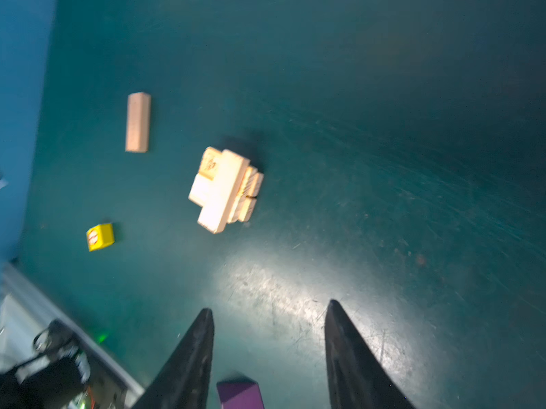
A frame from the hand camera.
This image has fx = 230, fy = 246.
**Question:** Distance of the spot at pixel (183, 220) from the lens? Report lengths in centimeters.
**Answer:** Looks like 29 cm.

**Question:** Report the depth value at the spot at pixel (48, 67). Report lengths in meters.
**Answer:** The spot at pixel (48, 67) sits about 0.40 m away.

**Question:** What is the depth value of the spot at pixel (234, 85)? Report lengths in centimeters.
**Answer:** About 26 cm.

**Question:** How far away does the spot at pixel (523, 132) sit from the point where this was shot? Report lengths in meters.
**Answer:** Its depth is about 0.18 m.

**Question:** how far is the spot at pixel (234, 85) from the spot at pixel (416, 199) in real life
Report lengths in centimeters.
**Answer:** They're about 22 cm apart.

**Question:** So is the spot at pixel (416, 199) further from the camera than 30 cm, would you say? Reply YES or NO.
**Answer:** NO

